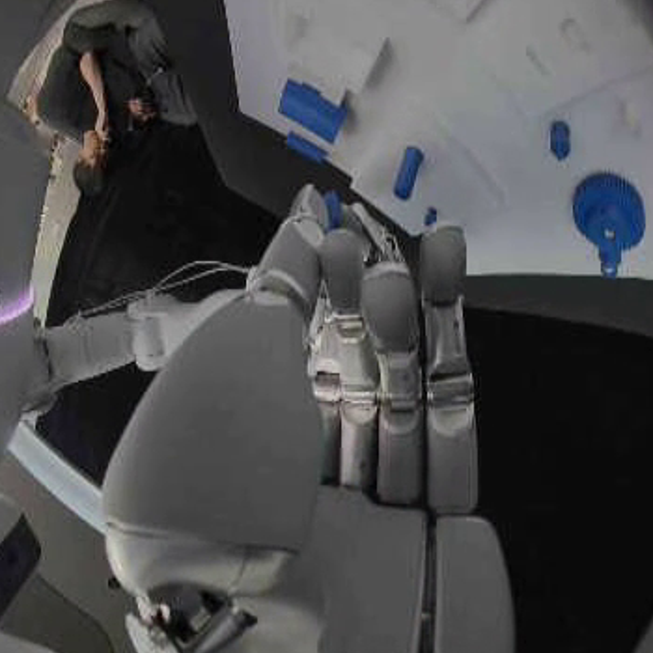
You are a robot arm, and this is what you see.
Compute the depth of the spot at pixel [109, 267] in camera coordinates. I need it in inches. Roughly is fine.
34 in

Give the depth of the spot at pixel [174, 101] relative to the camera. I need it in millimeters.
770 mm

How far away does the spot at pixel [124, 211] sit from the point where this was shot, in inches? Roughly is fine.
35 in

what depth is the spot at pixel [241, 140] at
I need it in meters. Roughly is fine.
0.34 m

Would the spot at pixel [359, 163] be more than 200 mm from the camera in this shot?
yes

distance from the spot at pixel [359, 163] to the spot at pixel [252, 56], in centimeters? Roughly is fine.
14 cm

